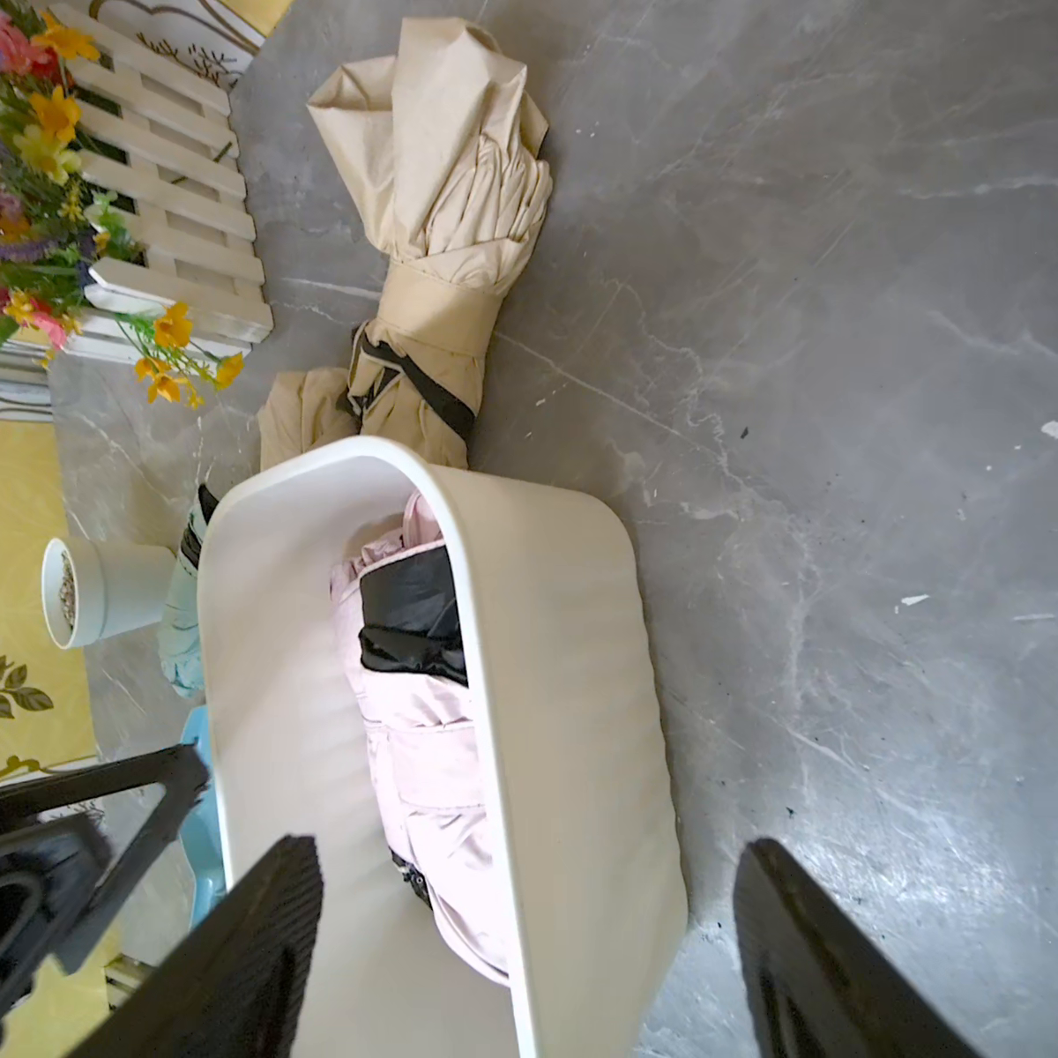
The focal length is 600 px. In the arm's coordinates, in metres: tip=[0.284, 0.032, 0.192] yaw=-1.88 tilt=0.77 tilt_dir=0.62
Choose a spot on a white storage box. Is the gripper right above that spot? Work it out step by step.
White storage box: pixel (540, 548)
Where the gripper would land: (804, 654)
Offset right in the picture ~ -0.064 m
Offset up in the picture ~ 0.043 m
Picture right, in the arm's axes = (cos(yaw), sin(yaw)) = (cos(-1.88), sin(-1.88)) = (-0.304, -0.953)
Picture up, in the arm's axes = (-sin(yaw), cos(yaw)) = (0.953, -0.304)
Move = offset right * picture right + offset up * picture up = -0.064 * (-0.304, -0.953) + 0.043 * (0.953, -0.304) = (0.060, 0.048) m
New position = tip + move = (0.284, 0.032) + (0.060, 0.048) = (0.344, 0.080) m
Distance to move = sqrt(0.060**2 + 0.048**2) = 0.077 m
Lined up (within 0.02 m)? 0.077 >= 0.02, so no
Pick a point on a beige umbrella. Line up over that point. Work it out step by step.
Beige umbrella: pixel (429, 122)
Where the gripper would land: (804, 654)
Offset right in the picture ~ -0.129 m
Offset up in the picture ~ 0.206 m
Picture right, in the arm's axes = (cos(yaw), sin(yaw)) = (cos(-1.88), sin(-1.88)) = (-0.304, -0.953)
Picture up, in the arm's axes = (-sin(yaw), cos(yaw)) = (0.953, -0.304)
Move = offset right * picture right + offset up * picture up = -0.129 * (-0.304, -0.953) + 0.206 * (0.953, -0.304) = (0.236, 0.060) m
New position = tip + move = (0.284, 0.032) + (0.236, 0.060) = (0.520, 0.092) m
Distance to move = sqrt(0.236**2 + 0.060**2) = 0.244 m
Lined up before moving (within 0.02 m)? 0.244 >= 0.02, so no
